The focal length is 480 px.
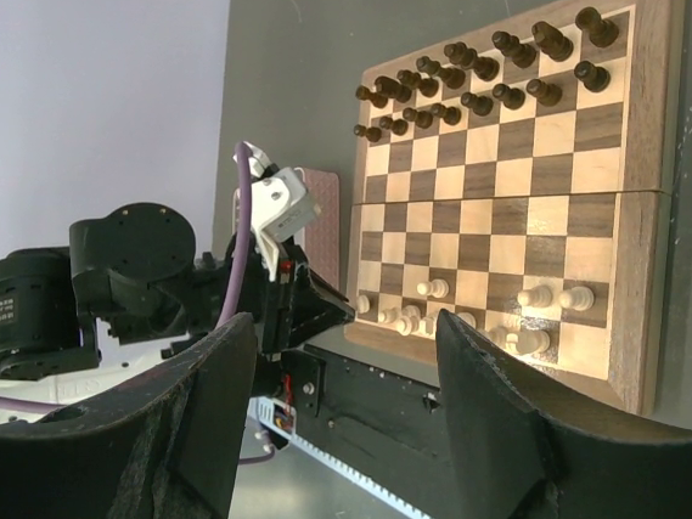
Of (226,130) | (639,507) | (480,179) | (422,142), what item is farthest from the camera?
(226,130)

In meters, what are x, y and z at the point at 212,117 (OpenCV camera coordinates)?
(-0.242, -0.258, 0.867)

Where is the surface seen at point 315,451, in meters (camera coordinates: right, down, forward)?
(-0.036, 0.229, 0.567)

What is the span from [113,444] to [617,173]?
1.064ft

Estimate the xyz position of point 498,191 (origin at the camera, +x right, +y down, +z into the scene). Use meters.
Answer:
(0.119, -0.053, 0.368)

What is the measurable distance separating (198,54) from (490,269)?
0.710 meters

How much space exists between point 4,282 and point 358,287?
0.972 ft

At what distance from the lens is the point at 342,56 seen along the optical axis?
572 mm

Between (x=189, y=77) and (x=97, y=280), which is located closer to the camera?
(x=97, y=280)

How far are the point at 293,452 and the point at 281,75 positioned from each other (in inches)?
20.26

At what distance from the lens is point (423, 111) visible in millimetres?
421

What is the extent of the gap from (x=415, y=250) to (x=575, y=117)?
0.172 metres

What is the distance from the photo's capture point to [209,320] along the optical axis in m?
0.357

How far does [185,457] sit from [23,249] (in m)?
0.322

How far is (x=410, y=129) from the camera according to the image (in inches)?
17.52

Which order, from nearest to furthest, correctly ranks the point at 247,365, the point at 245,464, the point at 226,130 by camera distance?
1. the point at 247,365
2. the point at 245,464
3. the point at 226,130

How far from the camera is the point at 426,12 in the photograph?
47.0 centimetres

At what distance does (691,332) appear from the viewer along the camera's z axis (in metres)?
0.286

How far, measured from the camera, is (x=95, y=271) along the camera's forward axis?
279mm

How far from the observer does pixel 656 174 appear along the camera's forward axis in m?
0.283

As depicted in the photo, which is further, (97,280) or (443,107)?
(443,107)

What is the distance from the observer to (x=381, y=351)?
0.496m

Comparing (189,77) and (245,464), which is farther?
(189,77)
